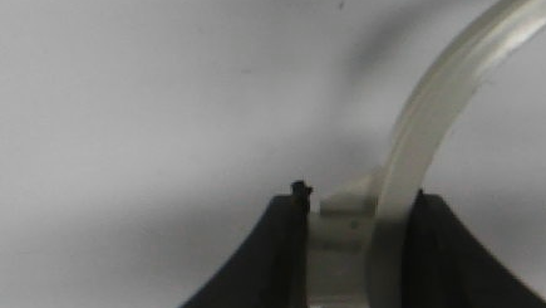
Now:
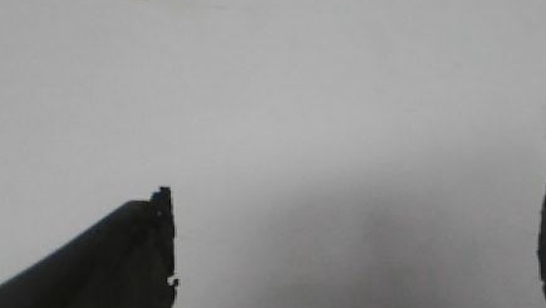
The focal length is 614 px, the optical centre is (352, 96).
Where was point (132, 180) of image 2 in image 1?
out of view
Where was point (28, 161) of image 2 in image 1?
out of view
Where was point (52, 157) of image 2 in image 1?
out of view
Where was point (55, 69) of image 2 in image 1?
out of view
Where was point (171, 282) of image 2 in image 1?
on the gripper
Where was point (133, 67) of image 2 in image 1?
out of view
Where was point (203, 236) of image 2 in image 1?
out of view
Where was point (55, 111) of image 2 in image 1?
out of view
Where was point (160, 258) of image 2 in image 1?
on the gripper
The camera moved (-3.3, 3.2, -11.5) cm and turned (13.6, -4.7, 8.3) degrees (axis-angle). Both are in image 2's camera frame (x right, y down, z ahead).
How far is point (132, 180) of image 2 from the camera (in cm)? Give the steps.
In image 1: out of view, so can't triangulate
Depth by eye ≈ 27.9 cm
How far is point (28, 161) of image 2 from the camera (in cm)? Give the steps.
In image 1: out of view, so can't triangulate
Depth by eye ≈ 27.7 cm
